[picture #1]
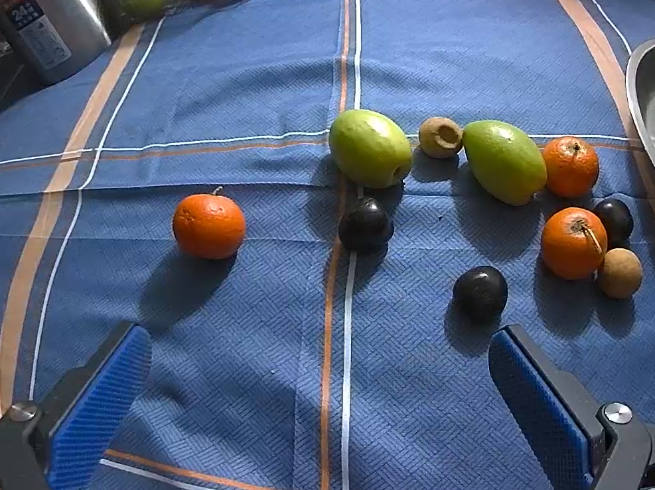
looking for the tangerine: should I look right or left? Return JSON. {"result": "right"}
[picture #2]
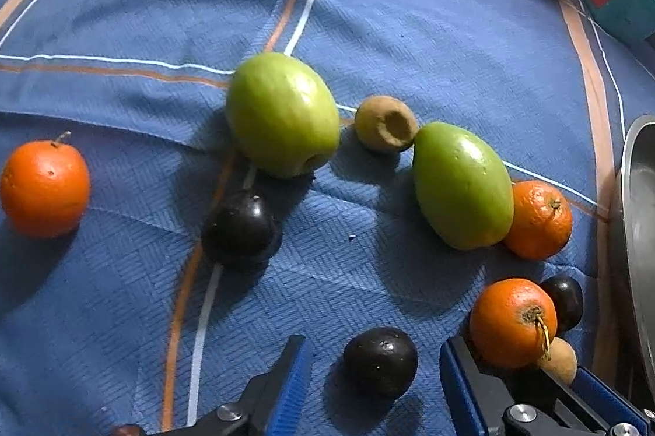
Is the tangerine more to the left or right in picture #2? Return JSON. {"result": "right"}
